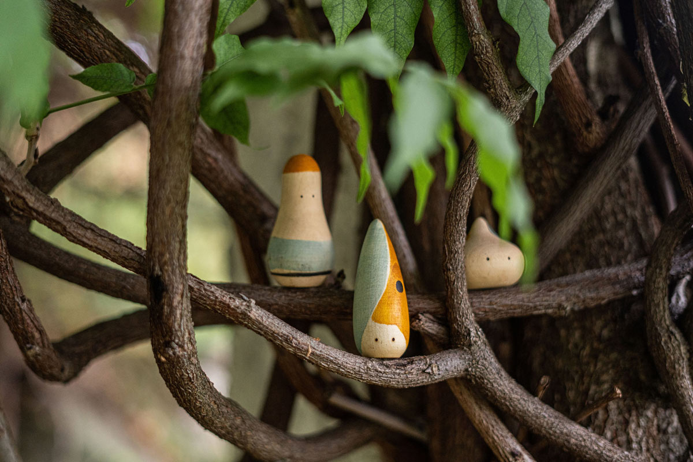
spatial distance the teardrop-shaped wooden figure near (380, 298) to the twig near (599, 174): 7.0 in
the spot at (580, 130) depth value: 18.2 in
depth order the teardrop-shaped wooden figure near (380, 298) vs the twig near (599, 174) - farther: the twig
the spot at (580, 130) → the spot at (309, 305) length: 8.6 in
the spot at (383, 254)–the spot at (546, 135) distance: 7.1 in
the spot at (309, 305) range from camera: 16.8 in
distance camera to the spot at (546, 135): 19.8 in
